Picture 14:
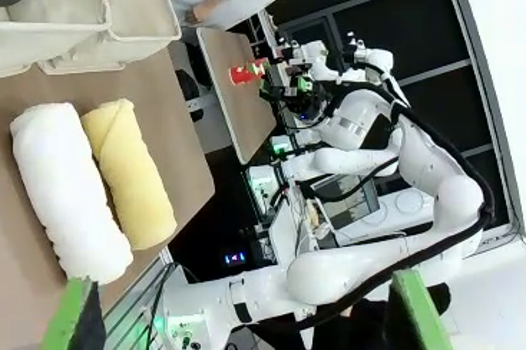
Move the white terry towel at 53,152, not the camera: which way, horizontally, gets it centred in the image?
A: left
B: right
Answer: B
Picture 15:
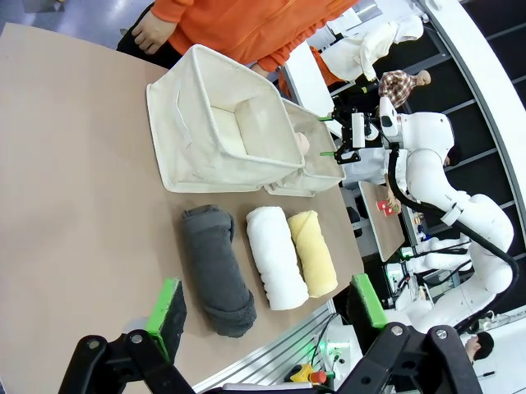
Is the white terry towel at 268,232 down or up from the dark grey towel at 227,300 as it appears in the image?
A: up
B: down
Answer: A
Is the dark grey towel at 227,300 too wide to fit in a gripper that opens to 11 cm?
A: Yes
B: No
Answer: B
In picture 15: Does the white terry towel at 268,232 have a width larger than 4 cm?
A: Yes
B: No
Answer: A
